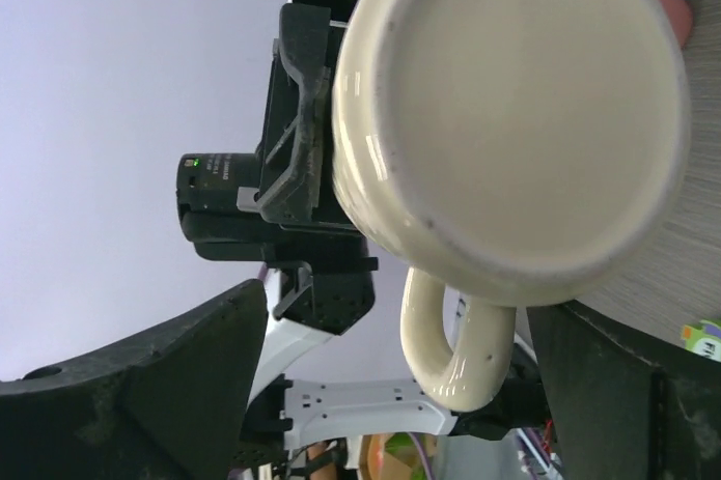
Q1. Does the handle sit on the left-hand side of the gripper in this picture?
A1. no

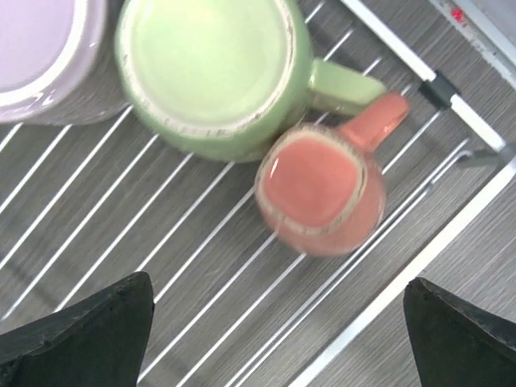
Q2. Does the pale green glazed ceramic mug @ (224,75) sit on the left-hand side of the gripper in this picture?
A2. yes

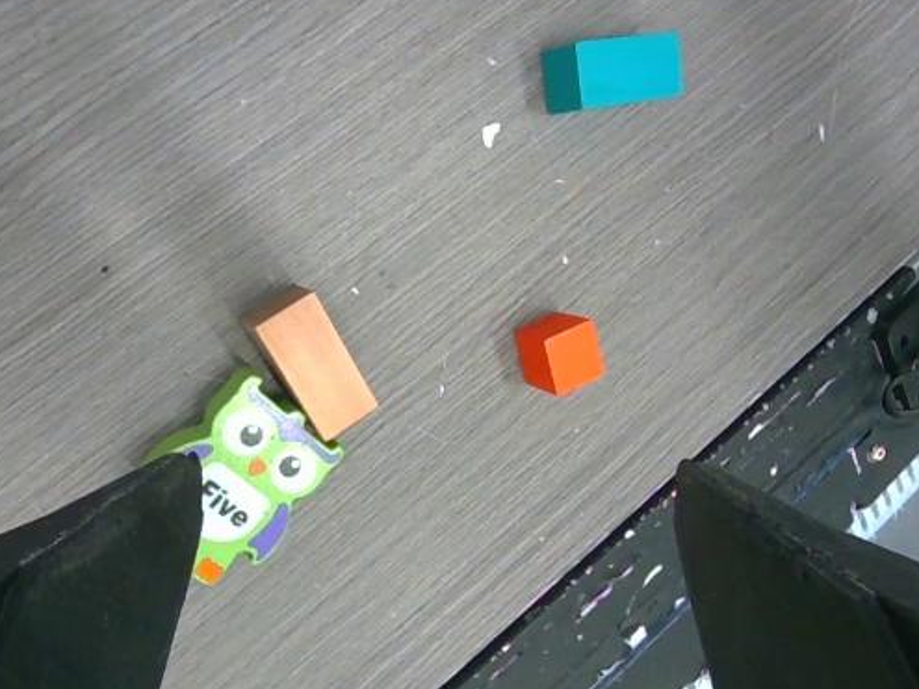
Q3. Does the green owl sit on the left-hand side of the gripper in this picture?
A3. yes

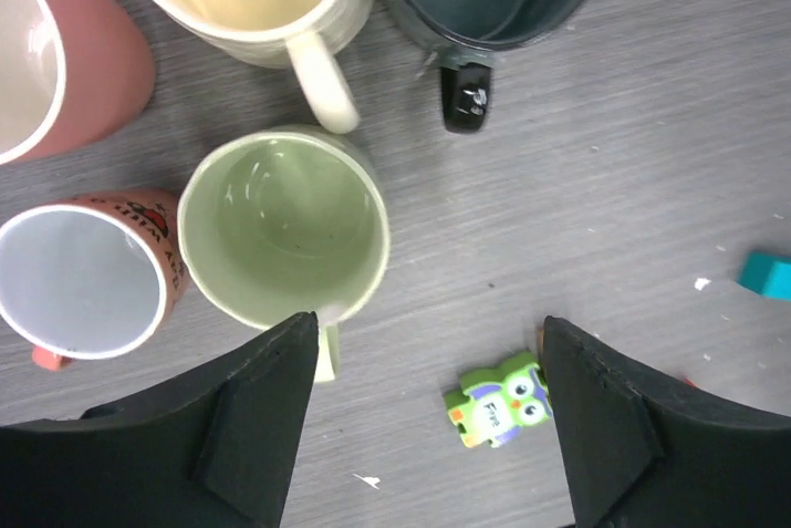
Q4. Does the pale green cup sit on the left-hand side of the gripper in this picture?
A4. yes

